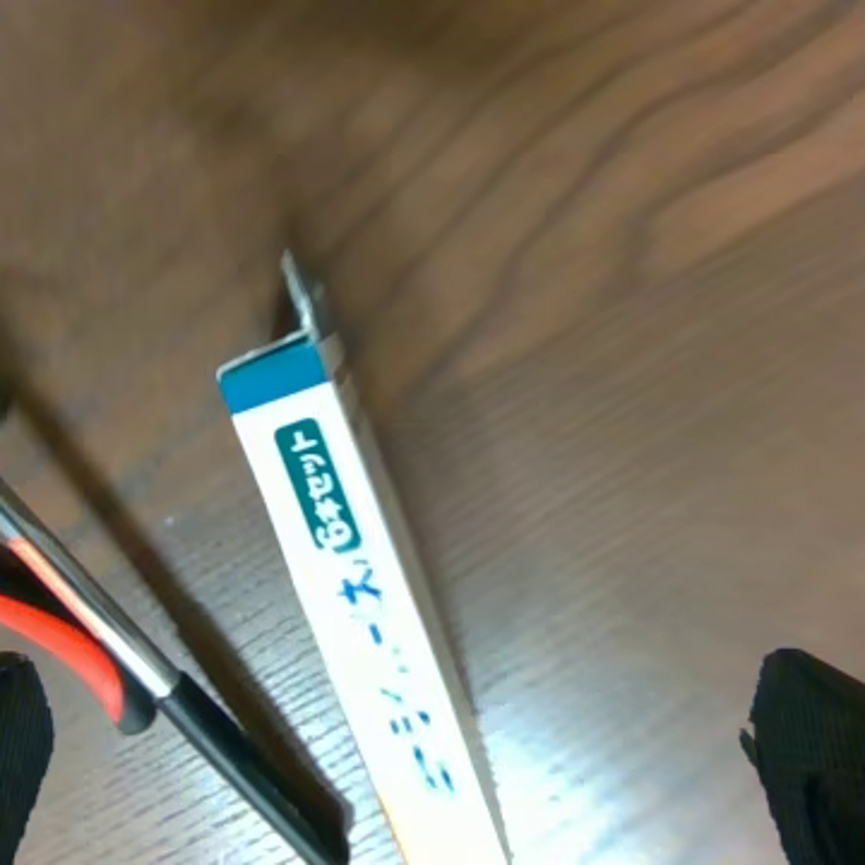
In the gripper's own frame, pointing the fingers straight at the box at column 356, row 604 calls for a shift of 0.006 m left and 0.032 m down.
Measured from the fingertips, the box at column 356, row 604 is 0.072 m away.
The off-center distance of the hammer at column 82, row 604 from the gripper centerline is 0.083 m left.
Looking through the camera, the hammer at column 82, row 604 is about 0.213 m away.
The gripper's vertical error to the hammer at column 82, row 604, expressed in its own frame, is 0.061 m down.
